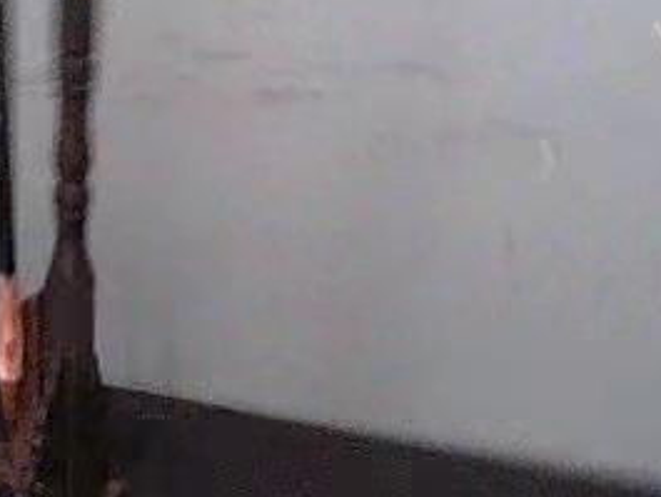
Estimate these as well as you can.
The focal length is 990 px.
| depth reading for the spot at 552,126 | 442 mm. |
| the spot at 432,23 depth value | 434 mm. |
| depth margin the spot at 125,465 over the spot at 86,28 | 165 mm. |
